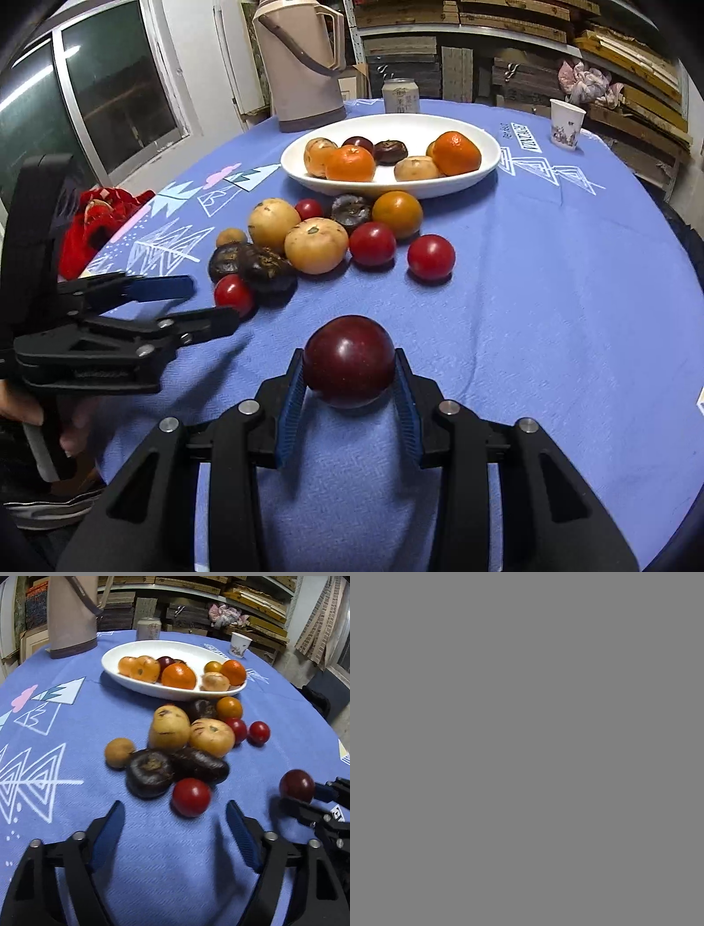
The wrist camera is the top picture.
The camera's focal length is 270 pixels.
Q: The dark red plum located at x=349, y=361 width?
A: 3.6 cm
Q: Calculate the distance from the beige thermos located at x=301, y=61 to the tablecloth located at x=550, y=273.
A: 53.0 cm
